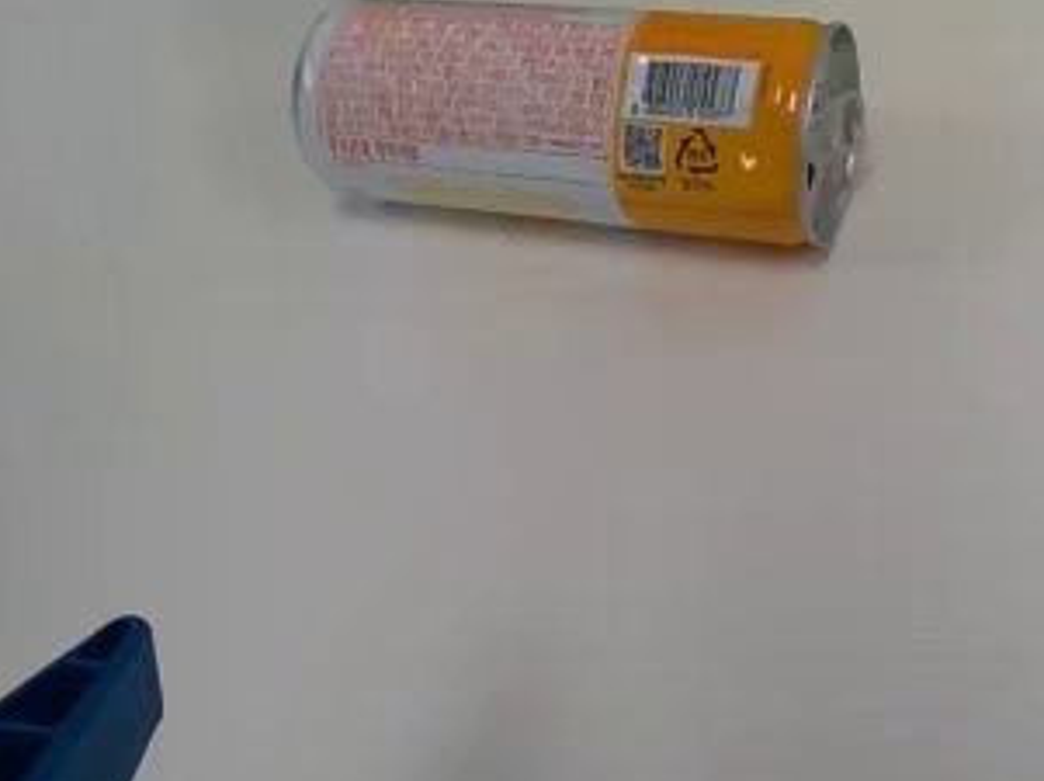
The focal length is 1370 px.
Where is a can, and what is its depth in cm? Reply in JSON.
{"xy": [695, 126], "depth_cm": 30.3}
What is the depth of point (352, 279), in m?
0.34
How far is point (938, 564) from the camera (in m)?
0.26
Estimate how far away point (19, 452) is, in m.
0.31
